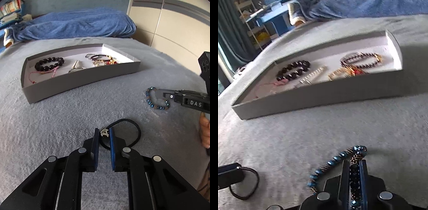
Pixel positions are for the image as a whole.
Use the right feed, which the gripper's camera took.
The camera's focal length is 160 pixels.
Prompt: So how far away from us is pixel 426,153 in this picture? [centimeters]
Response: approximately 10.6 centimeters

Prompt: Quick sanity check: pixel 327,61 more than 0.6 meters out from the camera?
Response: no

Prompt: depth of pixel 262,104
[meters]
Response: approximately 0.237 meters

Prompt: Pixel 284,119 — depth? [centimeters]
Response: approximately 22.6 centimeters

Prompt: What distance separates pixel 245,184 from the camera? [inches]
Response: approximately 6.2 inches

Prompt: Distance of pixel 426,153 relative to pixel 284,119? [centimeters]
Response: approximately 18.6 centimeters

